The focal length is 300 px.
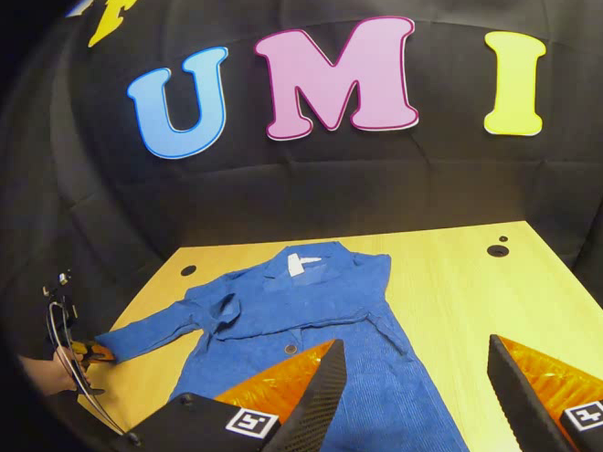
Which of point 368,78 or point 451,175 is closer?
point 368,78

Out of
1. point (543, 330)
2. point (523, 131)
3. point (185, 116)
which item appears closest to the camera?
point (543, 330)

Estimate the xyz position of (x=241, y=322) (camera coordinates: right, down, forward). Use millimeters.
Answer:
(-133, 212, 553)

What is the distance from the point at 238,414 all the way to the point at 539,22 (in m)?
0.890

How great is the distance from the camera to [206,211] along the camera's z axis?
33.56 inches

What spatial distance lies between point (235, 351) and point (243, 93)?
2.004 feet

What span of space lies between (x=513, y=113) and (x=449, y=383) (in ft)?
2.192

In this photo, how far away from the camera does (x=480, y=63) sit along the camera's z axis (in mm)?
467

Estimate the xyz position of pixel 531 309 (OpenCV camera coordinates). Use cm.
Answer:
(38.3, 17.2, 37.0)

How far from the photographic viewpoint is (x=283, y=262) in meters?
0.741

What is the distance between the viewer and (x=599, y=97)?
388 mm

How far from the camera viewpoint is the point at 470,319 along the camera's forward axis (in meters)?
0.407

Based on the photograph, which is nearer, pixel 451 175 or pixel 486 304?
pixel 486 304

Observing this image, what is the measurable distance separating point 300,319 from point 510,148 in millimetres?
657

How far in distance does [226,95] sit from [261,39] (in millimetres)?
170

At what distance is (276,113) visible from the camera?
2.094 ft

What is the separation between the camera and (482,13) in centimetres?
40.2

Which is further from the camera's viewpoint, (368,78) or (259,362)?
(368,78)

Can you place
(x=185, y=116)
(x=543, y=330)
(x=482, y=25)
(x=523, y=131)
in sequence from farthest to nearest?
(x=185, y=116) → (x=523, y=131) → (x=482, y=25) → (x=543, y=330)

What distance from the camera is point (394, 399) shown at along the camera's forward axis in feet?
1.031

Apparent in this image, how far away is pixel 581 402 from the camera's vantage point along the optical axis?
0.144 feet

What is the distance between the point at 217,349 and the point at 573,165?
1.001 metres

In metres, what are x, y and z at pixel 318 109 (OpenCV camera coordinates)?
(0.020, -0.293, 0.610)
